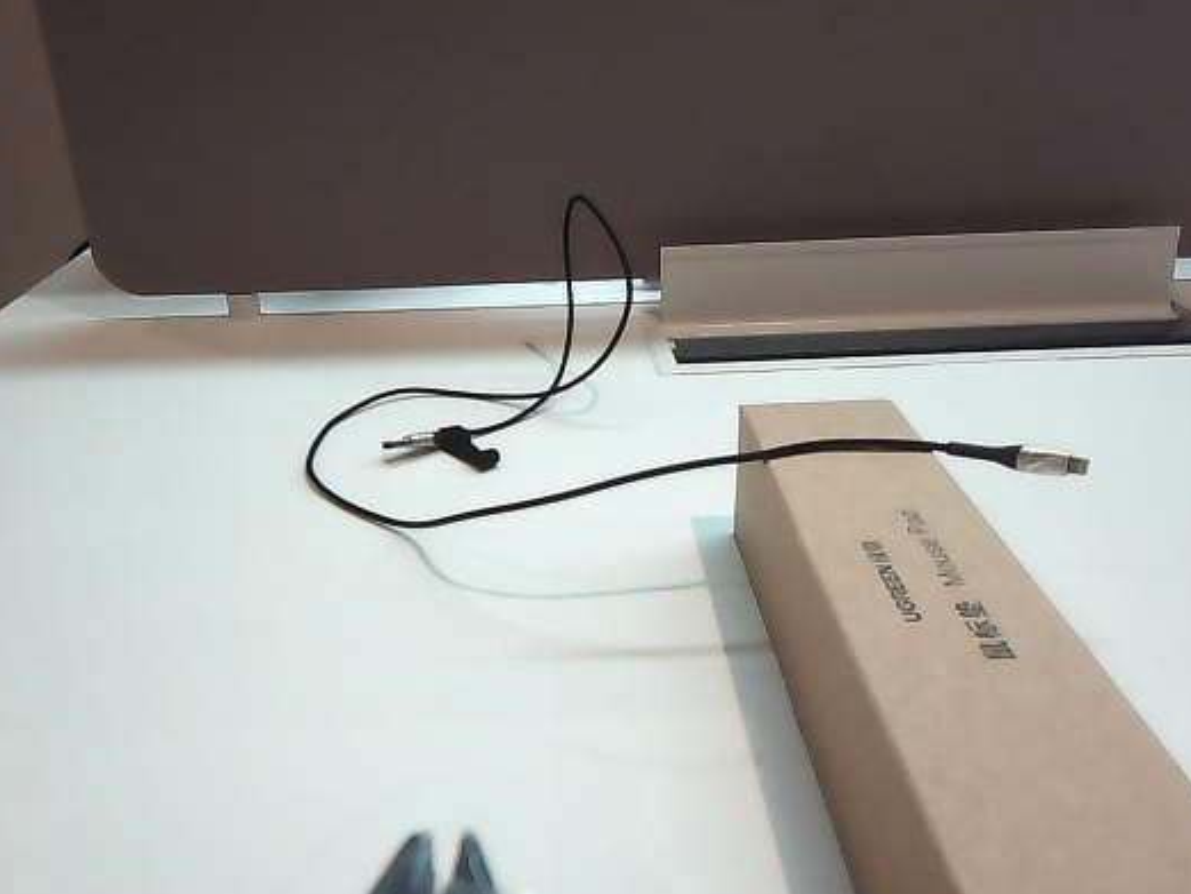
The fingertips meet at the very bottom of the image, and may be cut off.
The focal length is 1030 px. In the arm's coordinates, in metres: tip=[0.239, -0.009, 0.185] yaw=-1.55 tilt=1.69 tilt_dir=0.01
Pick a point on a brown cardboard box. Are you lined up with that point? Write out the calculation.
Brown cardboard box: at (1036, 856)
Going straight down, the gripper lands: below the image
Gap right in the image ≈ 0.109 m
Gap up in the image ≈ 0.104 m
Image right, in the arm's axes = (cos(yaw), sin(yaw)) = (cos(-1.55), sin(-1.55)) = (0.021, -1.000)
Image up, in the arm's axes = (-sin(yaw), cos(yaw)) = (1.000, 0.021)
Move = gap right · image right + gap up · image up = 0.109 · (0.021, -1.000) + 0.104 · (1.000, 0.021) = (0.106, -0.107) m
Goal = tip + move = (0.239, -0.009) + (0.106, -0.107) = (0.345, -0.116) m
Length of the move = √(0.106² + (-0.107)²) = 0.151 m
Lined up (within 0.02 m)? 0.151 ≥ 0.02, so no
